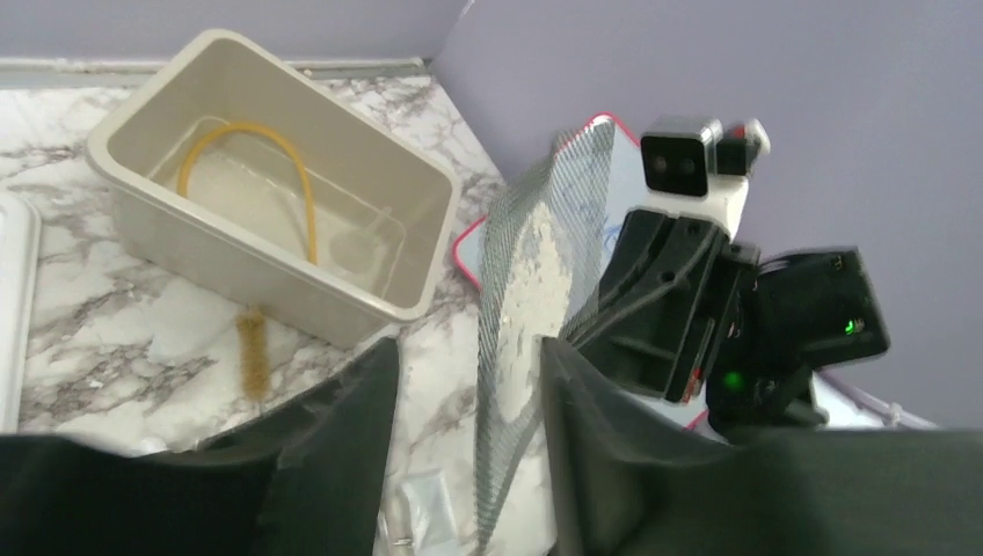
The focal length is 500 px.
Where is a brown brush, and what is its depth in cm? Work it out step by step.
Location: (250, 321)
Opposite edges: (250, 308), (257, 401)
Apparent size = sqrt((257 - 250)^2 + (401 - 308)^2) = 93 px
Physical size: about 9.5 cm
Depth = focal length * physical size / apparent size = 500 * 9.5 / 93 = 51.1 cm
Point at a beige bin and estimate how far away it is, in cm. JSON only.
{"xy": [223, 236], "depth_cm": 39.1}
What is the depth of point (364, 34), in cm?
77.2
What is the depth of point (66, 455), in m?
0.034
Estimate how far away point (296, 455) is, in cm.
6.6
